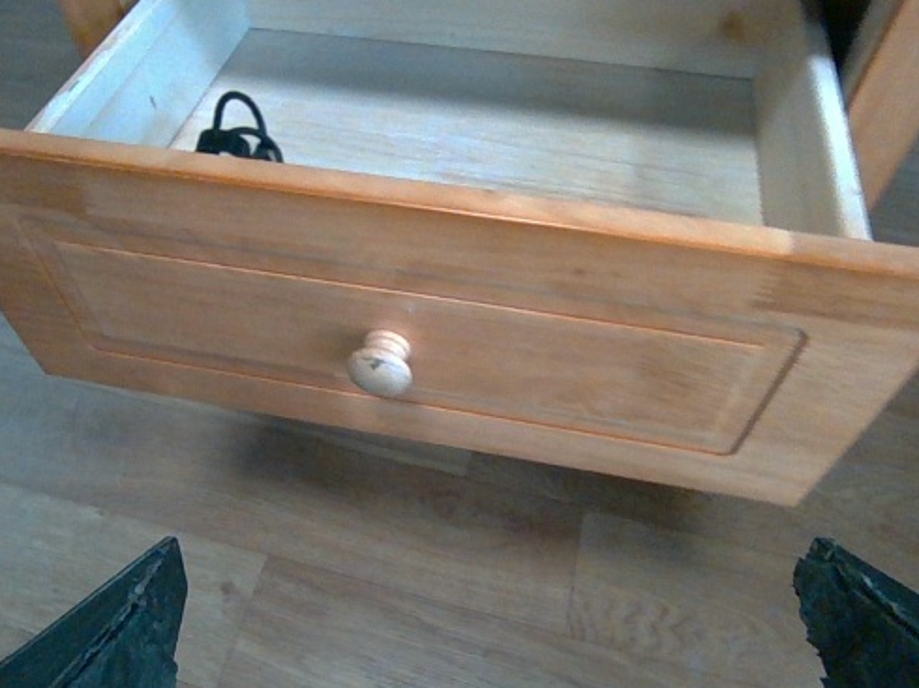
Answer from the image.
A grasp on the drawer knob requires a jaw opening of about 2.2 cm.
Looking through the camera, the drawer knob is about 28.2 cm away.
